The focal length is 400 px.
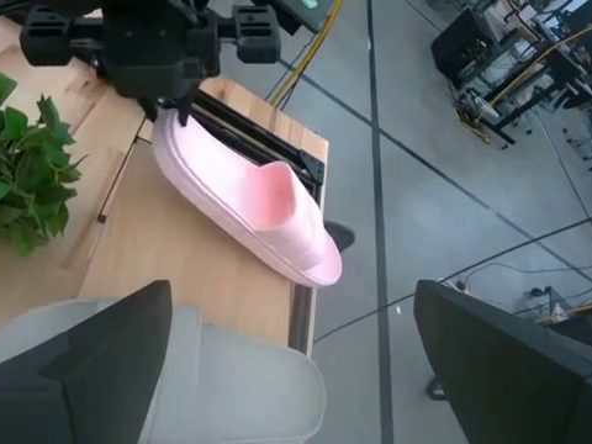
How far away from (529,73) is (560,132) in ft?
5.148

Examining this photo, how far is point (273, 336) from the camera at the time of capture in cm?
38.4

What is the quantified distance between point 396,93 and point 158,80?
385.8 centimetres

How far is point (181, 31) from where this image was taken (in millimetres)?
247

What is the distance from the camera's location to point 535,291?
3.306 meters

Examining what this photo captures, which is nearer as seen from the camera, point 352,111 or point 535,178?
point 352,111

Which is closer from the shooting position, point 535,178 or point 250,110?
point 250,110

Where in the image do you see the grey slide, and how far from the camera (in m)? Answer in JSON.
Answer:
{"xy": [180, 371], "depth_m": 0.251}

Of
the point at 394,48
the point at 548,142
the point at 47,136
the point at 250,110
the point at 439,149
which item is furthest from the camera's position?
the point at 548,142

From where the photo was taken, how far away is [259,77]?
254.8cm

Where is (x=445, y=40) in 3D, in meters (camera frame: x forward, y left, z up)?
(5.046, -1.823, 2.232)

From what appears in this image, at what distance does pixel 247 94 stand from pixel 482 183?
11.623ft

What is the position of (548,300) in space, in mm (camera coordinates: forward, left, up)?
(3149, -1889, -591)

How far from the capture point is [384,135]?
3204 mm

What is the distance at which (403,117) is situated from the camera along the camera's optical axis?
359.5cm

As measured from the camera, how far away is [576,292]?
3744 mm

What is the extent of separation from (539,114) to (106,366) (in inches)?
255.17

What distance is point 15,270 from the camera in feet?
1.322
